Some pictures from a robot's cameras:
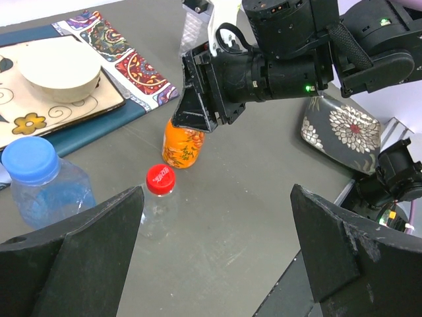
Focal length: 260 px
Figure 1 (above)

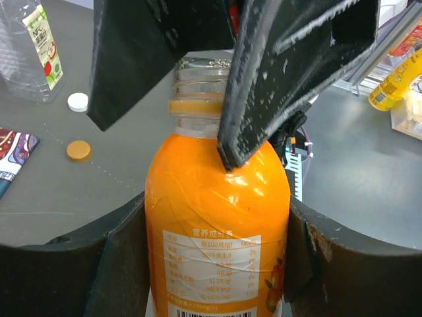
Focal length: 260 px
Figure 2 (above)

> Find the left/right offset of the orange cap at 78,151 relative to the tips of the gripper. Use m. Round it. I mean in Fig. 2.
0.24 to the left
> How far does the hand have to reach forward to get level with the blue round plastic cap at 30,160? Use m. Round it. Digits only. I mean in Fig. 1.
0.03
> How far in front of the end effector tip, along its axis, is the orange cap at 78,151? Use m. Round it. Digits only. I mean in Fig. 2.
0.22
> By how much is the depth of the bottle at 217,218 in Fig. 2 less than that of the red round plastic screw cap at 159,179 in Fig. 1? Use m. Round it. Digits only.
0.18
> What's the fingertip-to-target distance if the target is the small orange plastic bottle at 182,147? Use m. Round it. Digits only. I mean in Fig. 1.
0.26
